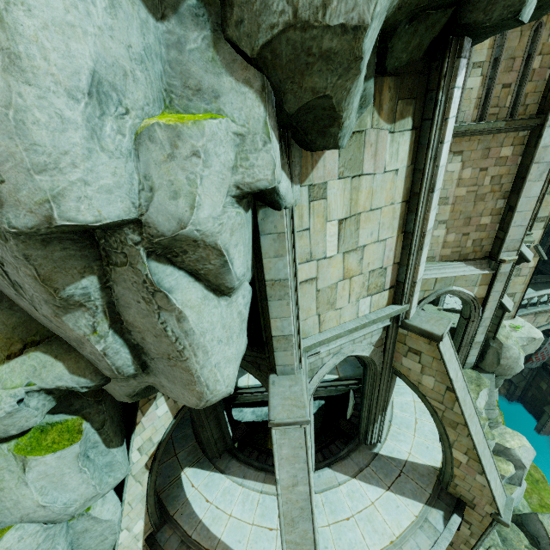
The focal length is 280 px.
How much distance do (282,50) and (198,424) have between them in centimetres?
1120

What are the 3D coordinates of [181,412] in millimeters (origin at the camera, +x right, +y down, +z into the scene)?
(-3105, 4592, 9156)

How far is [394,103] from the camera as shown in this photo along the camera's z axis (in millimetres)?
5258

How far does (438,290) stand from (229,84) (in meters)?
11.9

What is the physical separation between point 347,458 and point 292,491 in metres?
6.16

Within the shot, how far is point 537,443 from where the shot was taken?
2475 centimetres

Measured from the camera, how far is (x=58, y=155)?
234 centimetres

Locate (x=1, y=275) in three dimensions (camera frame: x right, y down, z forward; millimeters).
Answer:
(-3913, 6, 3932)

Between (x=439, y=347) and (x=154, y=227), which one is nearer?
(x=154, y=227)

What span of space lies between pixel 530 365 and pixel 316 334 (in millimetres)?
28043

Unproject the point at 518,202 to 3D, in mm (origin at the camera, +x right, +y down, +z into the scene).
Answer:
(8873, -2645, 10016)

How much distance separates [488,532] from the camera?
939cm

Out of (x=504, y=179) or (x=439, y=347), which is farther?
(x=504, y=179)

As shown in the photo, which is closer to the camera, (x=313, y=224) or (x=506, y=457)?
(x=313, y=224)

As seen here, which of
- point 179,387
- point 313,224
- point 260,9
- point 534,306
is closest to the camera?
point 260,9

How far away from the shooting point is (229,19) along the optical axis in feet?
8.89

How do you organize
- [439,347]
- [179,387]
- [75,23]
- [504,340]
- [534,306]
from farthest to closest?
[534,306], [504,340], [439,347], [179,387], [75,23]

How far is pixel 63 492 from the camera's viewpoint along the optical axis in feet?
20.3

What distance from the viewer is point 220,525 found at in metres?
9.54

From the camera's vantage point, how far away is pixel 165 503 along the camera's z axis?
33.6 ft

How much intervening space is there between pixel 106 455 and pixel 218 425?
448 centimetres

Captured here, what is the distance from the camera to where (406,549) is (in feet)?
28.3

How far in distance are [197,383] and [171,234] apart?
8.92ft
